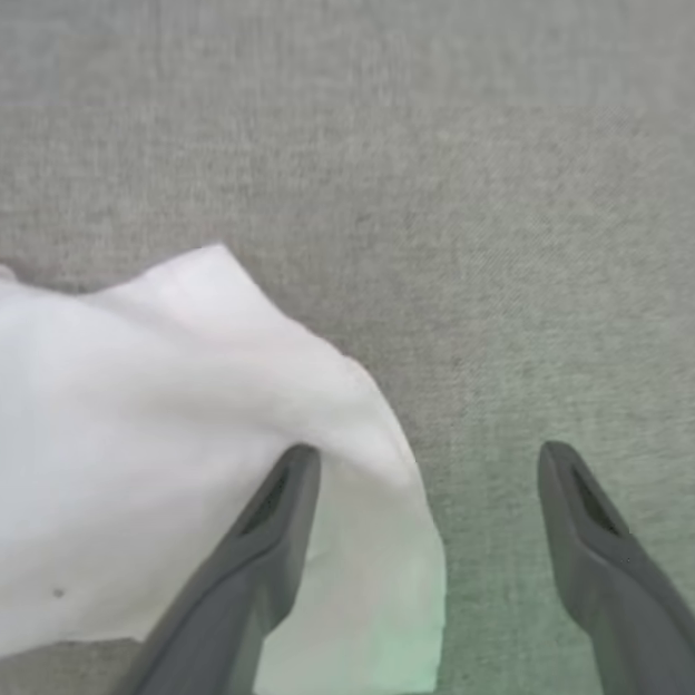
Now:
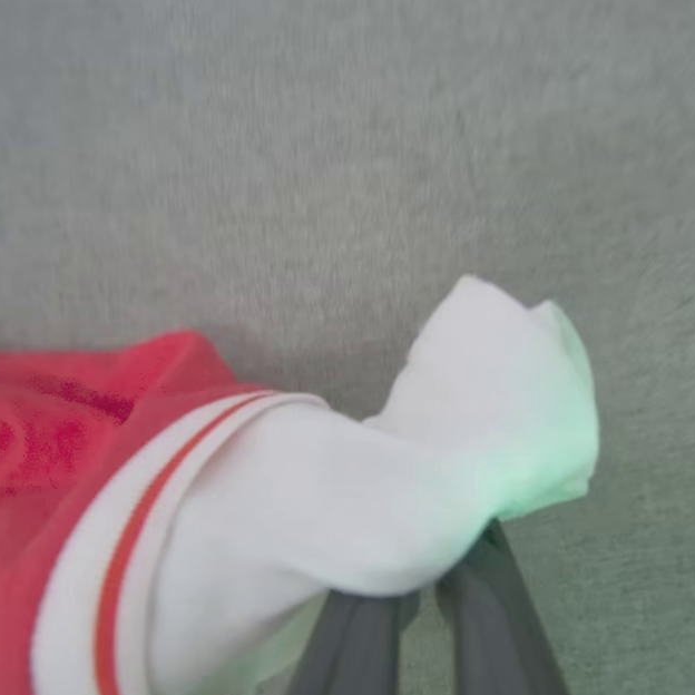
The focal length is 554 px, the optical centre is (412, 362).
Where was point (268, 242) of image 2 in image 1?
out of view
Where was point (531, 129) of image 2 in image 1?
[237, 34]
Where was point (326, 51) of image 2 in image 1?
out of view
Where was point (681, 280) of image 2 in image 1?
[364, 200]
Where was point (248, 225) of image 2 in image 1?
out of view
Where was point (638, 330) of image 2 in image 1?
[317, 242]
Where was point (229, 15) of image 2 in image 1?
out of view
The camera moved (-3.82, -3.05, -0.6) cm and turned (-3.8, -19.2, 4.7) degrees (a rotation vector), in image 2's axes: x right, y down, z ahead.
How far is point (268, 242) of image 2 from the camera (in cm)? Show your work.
Match in image 1: out of view, so can't triangulate
Depth: about 16.4 cm
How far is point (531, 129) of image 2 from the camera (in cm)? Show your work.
Match in image 1: (237, 34)
Lens distortion: small
Without the rotation = (237, 34) rotated by (3.8, 19.2, -4.7) degrees = (398, 10)
Shift in x = 398 - 531 = -133 px
Pixels from centre = 398 - 412 = -14 px
Depth = (focal length * move right - pixels from centre * move ahead) / shift = (554 * (-3.82) - (-14) * (-0.6)) / (-133) = (-2116.28 - 8.4) / (-133) = -2124.68 / (-133) = 16.0 cm
